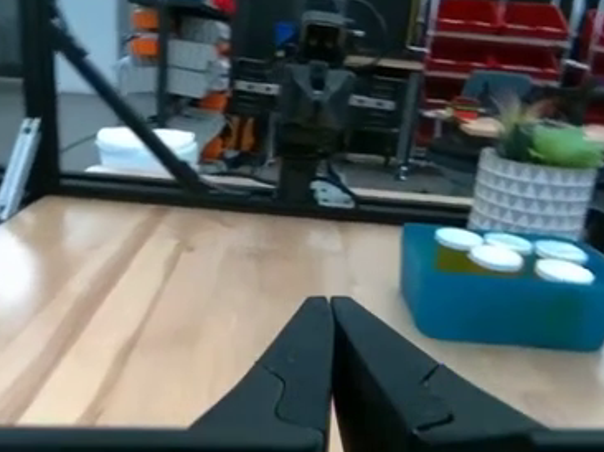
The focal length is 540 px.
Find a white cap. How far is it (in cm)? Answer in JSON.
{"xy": [556, 271], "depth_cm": 46.0}
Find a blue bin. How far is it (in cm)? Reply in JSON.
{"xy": [472, 307], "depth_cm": 44.9}
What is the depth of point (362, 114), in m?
0.597
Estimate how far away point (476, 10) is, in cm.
366.6
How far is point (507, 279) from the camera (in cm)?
44.1
